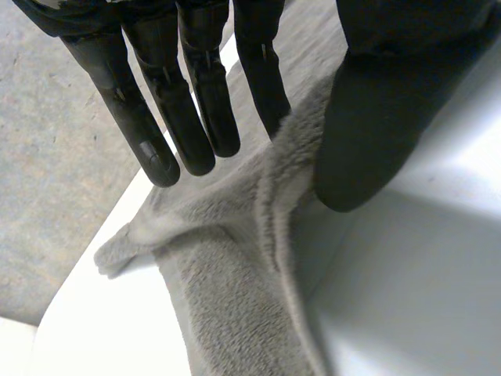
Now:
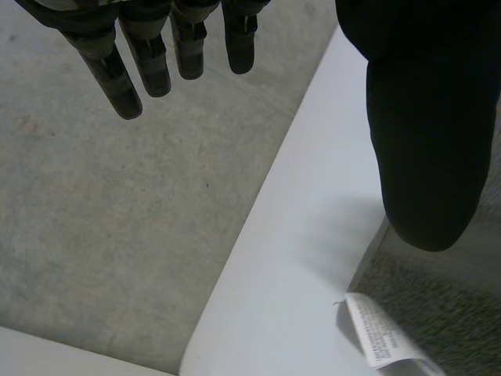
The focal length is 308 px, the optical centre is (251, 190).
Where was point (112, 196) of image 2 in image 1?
out of view
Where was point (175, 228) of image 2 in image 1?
[53, 176]
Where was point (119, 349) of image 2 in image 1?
out of view
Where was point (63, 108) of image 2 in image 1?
out of view
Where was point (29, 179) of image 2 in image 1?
out of view
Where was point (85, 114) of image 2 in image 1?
out of view
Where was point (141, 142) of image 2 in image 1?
[19, 77]
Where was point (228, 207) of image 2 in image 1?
[116, 163]
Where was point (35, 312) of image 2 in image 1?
out of view
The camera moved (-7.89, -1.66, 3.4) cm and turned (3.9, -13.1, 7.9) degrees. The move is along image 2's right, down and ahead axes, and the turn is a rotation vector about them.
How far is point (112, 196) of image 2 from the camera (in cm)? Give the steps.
In image 1: out of view, so can't triangulate
Estimated depth ≈ 55.0 cm
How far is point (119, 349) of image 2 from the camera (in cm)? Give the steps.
In image 1: out of view, so can't triangulate
Estimated depth ≈ 56.8 cm
